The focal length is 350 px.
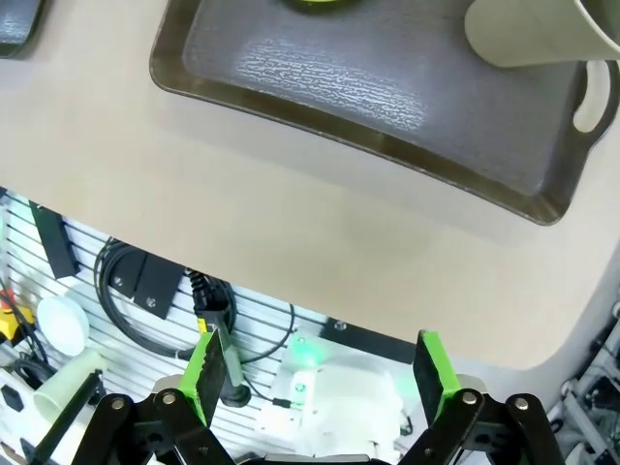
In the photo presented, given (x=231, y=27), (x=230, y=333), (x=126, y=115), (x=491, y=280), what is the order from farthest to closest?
(x=230, y=333) → (x=491, y=280) → (x=126, y=115) → (x=231, y=27)

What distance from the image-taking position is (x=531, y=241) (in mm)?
302

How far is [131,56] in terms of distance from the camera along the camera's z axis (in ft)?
0.852

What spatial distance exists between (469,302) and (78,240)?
0.565m

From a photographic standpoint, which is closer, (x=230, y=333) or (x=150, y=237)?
(x=150, y=237)

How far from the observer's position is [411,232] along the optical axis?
30.6 centimetres

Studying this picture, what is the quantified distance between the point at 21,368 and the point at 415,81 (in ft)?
2.839

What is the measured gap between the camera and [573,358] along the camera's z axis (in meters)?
1.364

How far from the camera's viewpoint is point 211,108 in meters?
0.276

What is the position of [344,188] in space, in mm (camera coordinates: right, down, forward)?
(26, -45, 296)

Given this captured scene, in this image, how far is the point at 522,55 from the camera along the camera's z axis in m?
0.191

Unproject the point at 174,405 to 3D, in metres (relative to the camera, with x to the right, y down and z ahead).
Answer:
(-0.040, 0.047, 0.088)

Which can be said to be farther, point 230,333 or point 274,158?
point 230,333

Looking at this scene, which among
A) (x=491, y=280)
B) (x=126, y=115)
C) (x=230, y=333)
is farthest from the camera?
(x=230, y=333)

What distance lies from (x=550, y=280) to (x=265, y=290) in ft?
0.979

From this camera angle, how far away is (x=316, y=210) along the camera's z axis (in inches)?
11.94

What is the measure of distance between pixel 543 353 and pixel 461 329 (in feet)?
0.425

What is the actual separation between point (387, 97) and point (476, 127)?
0.081 metres

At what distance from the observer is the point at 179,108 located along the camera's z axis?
27.6 centimetres

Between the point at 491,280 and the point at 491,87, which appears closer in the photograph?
the point at 491,87

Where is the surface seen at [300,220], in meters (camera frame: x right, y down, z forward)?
(-0.012, -0.018, 0.307)

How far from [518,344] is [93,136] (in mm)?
502

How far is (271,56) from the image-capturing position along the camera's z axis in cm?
25.7
